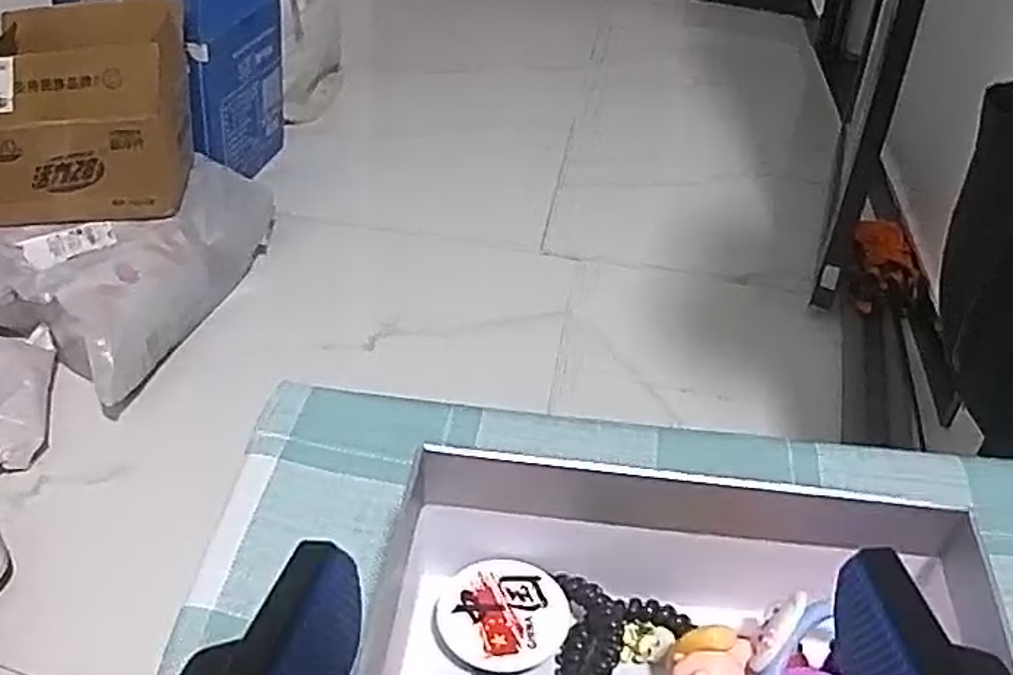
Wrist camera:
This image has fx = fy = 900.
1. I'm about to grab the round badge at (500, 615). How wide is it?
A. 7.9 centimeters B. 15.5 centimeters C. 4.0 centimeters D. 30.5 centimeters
C
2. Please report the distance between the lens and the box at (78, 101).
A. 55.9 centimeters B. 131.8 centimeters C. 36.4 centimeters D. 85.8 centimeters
D
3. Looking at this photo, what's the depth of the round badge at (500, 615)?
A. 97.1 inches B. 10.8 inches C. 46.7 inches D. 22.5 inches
B
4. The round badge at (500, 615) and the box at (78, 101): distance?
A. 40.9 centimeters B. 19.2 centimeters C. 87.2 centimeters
C
